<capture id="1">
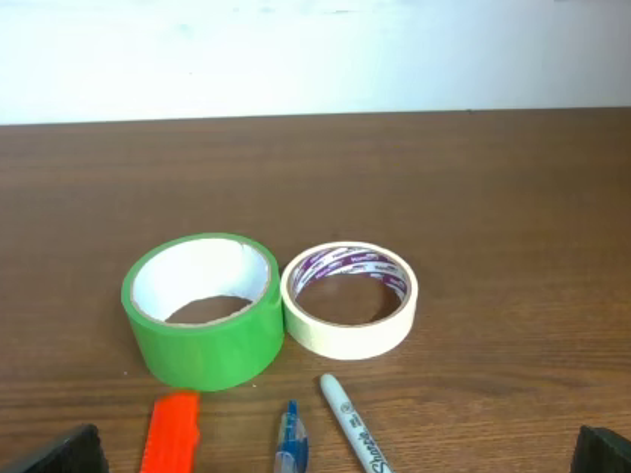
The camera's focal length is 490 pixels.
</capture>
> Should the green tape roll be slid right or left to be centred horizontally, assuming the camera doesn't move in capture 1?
right
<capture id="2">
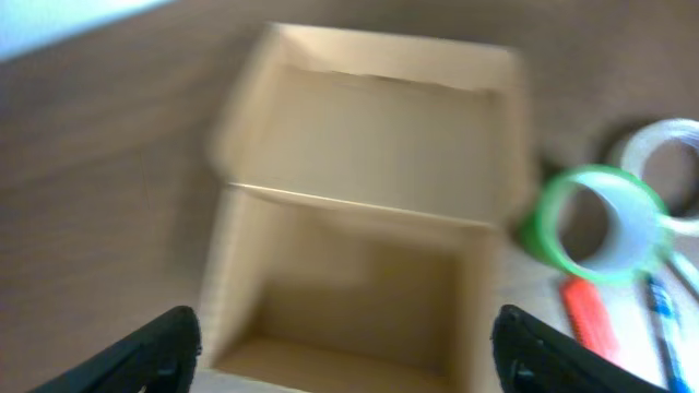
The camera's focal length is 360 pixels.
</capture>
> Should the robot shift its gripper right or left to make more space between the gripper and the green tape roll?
left
